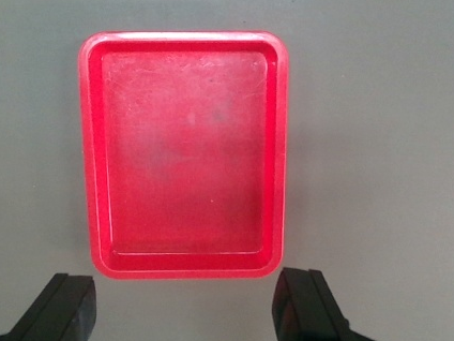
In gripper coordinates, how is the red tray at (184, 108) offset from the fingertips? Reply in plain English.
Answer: 0.026 m to the left, 0.067 m up and 0.405 m forward in the gripper frame.
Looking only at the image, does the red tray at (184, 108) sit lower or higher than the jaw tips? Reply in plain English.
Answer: The red tray at (184, 108) is higher in the image.
